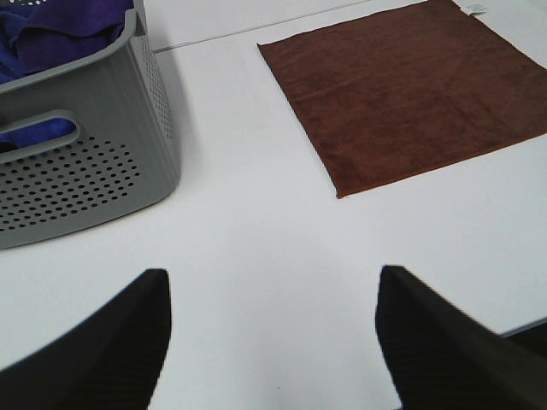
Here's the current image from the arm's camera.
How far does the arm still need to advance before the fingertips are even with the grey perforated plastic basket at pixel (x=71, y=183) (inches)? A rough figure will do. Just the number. 11
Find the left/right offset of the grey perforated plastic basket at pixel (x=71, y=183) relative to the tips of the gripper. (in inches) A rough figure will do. left 7
